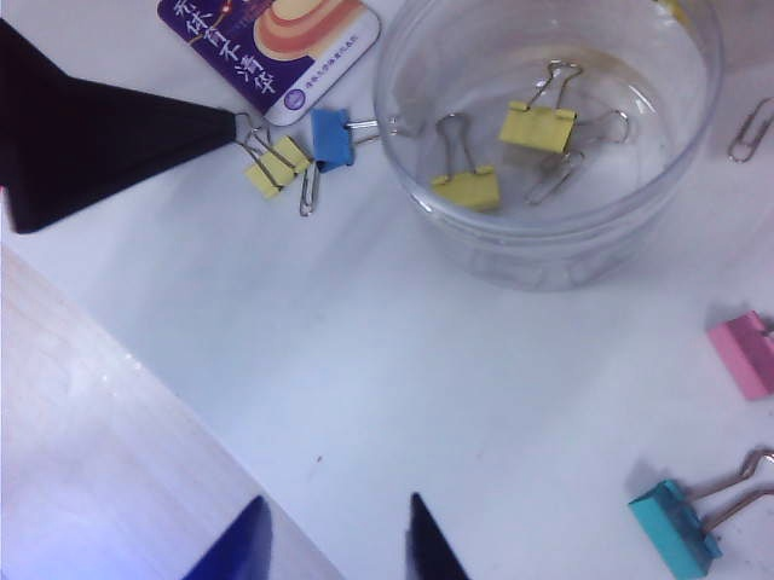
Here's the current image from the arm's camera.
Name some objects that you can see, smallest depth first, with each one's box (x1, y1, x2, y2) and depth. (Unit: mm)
1. blue binder clip: [629, 450, 774, 580], 165 mm
2. pink binder clip: [709, 312, 774, 400], 179 mm
3. silver paper clip: [728, 97, 774, 163], 202 mm
4. yellow binder clip: [432, 112, 501, 211], 211 mm
5. yellow binder clip: [499, 60, 583, 153], 211 mm
6. clear plastic container: [375, 0, 723, 290], 212 mm
7. blue binder clip: [311, 110, 379, 174], 237 mm
8. silver paper clip: [300, 162, 320, 218], 242 mm
9. yellow binder clip: [241, 129, 311, 198], 247 mm
10. purple card: [158, 0, 380, 126], 258 mm

